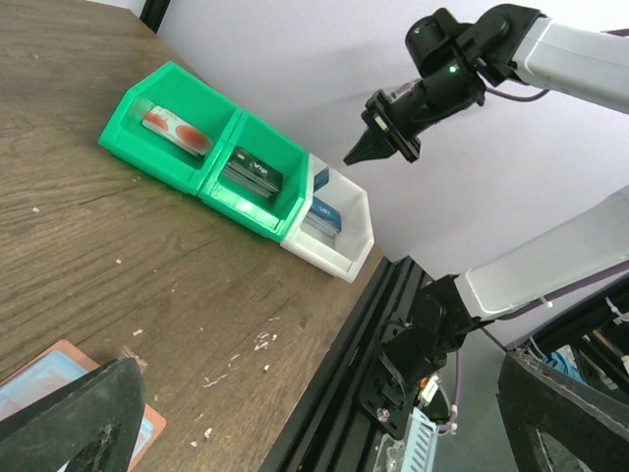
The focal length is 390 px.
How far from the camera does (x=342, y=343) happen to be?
1.616ft

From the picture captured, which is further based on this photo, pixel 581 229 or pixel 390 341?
pixel 390 341

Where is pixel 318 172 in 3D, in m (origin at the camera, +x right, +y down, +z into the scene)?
(0.001, -0.109, 0.630)

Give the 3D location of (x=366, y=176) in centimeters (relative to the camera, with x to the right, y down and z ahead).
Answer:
(9.4, -12.4, 76.0)

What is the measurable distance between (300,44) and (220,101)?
250 millimetres

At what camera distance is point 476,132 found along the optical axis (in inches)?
26.16

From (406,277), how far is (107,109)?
550 millimetres

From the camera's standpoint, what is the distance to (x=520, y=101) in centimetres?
62.6

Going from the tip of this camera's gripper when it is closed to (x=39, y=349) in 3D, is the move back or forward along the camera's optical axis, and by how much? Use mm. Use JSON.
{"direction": "forward", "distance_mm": 187}

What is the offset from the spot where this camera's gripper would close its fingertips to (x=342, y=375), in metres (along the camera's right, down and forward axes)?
(0.028, 0.126, 0.361)

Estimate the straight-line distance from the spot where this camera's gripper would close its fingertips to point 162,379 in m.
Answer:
0.277

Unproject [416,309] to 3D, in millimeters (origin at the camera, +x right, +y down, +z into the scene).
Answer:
(116, 83, 455)

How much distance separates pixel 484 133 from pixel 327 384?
1.633 feet

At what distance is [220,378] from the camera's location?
1.170 ft

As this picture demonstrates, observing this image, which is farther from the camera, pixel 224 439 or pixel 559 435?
pixel 224 439

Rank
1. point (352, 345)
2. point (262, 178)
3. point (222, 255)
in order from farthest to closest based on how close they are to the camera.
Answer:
point (262, 178) → point (352, 345) → point (222, 255)

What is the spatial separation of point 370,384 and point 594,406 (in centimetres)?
41.6

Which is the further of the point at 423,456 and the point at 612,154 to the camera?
the point at 612,154

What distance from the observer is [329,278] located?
0.569 m

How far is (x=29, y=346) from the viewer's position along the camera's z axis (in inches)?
11.01

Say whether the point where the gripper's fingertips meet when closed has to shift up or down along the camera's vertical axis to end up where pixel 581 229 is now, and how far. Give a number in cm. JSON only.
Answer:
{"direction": "up", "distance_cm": 4.4}

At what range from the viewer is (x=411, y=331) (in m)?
0.470

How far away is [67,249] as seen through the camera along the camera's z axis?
348 mm

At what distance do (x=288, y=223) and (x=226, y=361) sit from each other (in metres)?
0.198

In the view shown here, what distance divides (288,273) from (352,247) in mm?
116

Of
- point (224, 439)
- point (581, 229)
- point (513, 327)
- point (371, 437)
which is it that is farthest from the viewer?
point (513, 327)

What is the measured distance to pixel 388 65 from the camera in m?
0.679
